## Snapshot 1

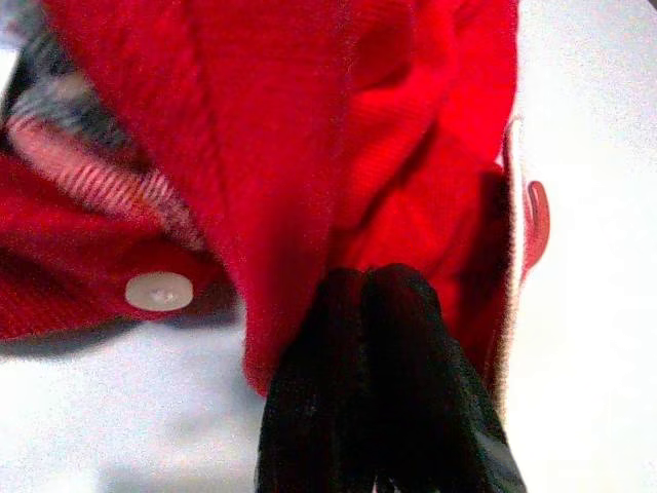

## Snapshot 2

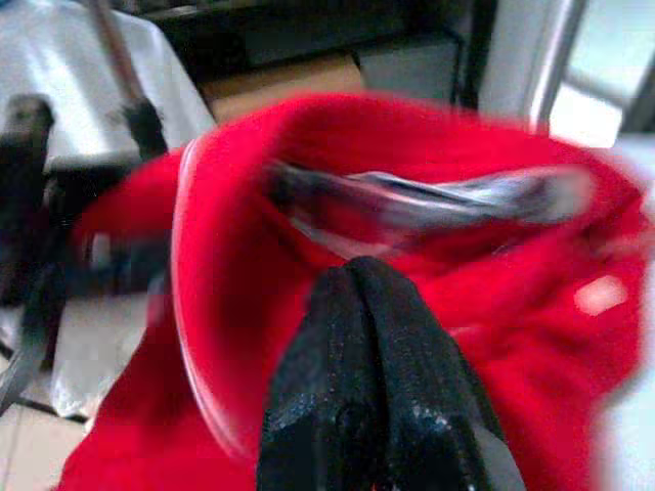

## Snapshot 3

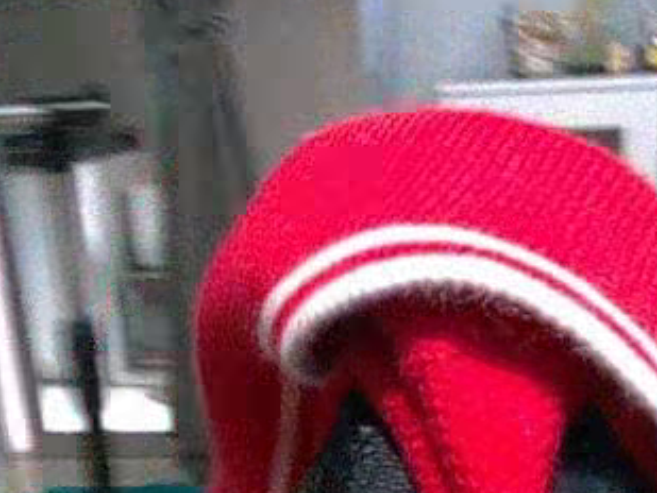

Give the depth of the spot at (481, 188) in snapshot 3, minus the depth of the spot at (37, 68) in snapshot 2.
-33.7 cm.

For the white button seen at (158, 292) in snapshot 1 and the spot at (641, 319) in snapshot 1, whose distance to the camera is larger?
The spot at (641, 319) in snapshot 1.

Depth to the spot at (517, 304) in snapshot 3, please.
6.6 cm.

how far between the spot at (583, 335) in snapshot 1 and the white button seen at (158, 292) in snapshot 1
17.2 cm.

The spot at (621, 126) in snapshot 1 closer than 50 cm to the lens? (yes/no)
Yes.

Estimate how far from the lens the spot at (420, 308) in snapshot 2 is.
7.2 cm.

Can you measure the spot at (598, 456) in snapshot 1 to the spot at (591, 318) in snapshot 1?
5.6 cm.

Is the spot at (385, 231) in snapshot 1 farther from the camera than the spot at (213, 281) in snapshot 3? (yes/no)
Yes.

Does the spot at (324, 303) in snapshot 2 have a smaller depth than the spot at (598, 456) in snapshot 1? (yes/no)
Yes.

